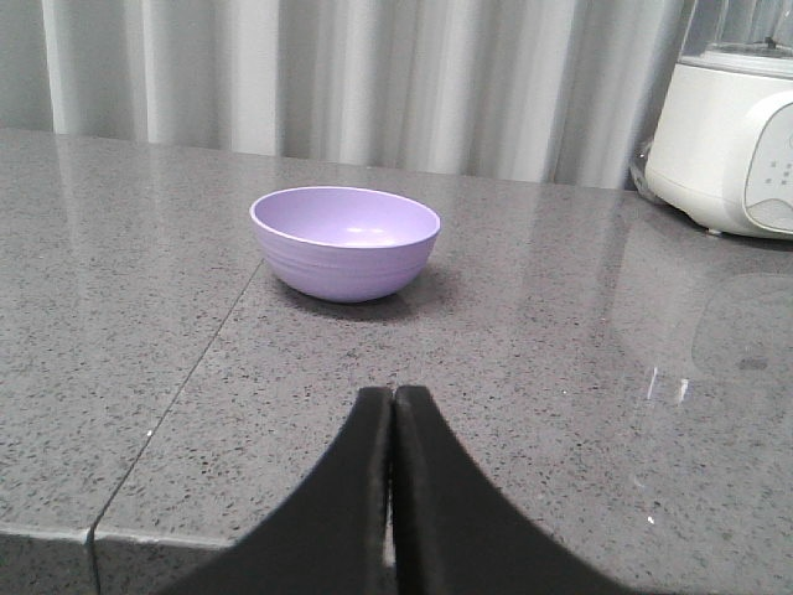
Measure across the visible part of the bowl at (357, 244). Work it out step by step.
Physical size: about 11.7 cm
Opposite edges: (259, 244), (434, 244)
Size in pixels = 434 - 259 = 175 px
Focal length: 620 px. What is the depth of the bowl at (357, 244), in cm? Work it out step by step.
Depth = focal length * physical size / size in pixels = 620 * 11.7 / 175 = 41.5 cm
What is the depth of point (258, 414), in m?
0.31
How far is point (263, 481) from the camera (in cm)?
27.1
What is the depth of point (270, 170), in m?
0.75
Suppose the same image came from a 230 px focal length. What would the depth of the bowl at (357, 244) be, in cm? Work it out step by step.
Depth = focal length * physical size / size in pixels = 230 * 11.7 / 175 = 15.4 cm
